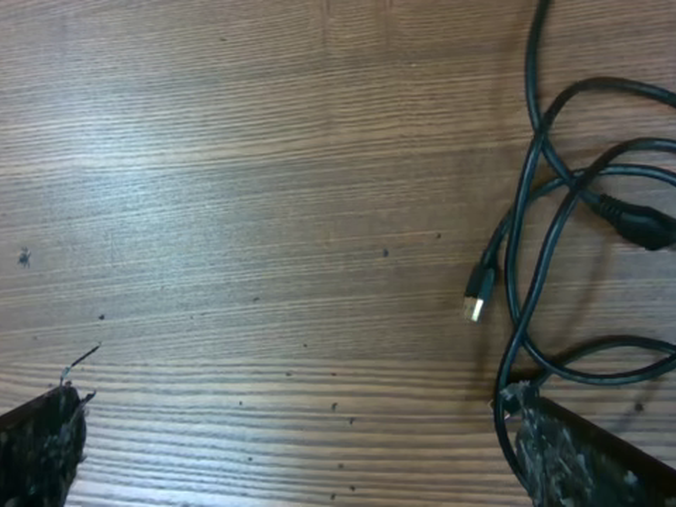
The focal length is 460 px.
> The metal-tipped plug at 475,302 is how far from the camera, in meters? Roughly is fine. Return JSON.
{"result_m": 0.26}
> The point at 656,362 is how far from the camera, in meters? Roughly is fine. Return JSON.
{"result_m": 0.26}
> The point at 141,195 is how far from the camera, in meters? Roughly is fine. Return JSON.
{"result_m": 0.28}
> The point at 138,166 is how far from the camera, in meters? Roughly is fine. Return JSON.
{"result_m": 0.27}
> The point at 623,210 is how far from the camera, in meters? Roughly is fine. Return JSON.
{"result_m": 0.25}
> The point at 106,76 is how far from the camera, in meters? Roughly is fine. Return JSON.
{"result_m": 0.27}
